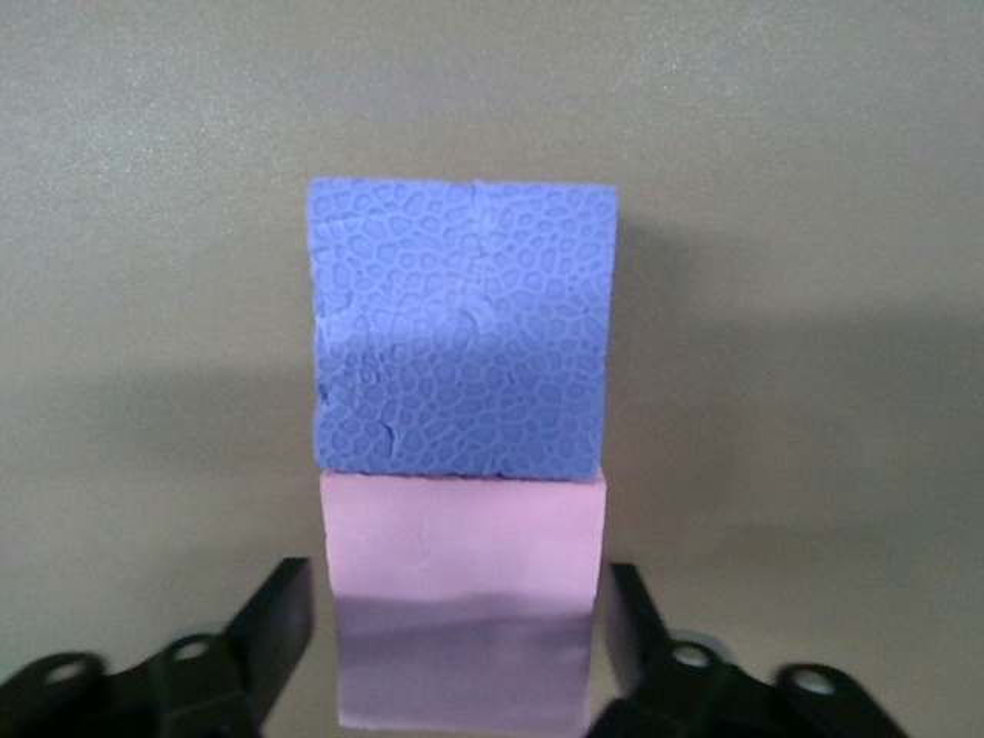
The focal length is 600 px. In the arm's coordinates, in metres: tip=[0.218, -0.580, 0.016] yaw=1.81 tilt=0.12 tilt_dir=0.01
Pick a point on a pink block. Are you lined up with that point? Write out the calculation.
Pink block: at (462, 598)
Where the gripper would land: (459, 600)
Gap right in the picture ≈ 0.004 m
Gap up in the picture ≈ 0.022 m
Picture right, in the arm's axes = (cos(yaw), sin(yaw)) = (cos(1.81), sin(1.81)) = (-0.237, 0.972)
Picture up, in the arm's axes = (-sin(yaw), cos(yaw)) = (-0.972, -0.237)
Move = gap right × picture right + gap up × picture up = 0.004 × (-0.237, 0.972) + 0.022 × (-0.972, -0.237) = (-0.022, -0.001) m
New position = tip + move = (0.218, -0.580) + (-0.022, -0.001) = (0.196, -0.581) m
Distance to move = √((-0.022)² + (-0.001)²) = 0.022 m
Lined up (within 0.02 m)? 0.022 ≥ 0.02, so no
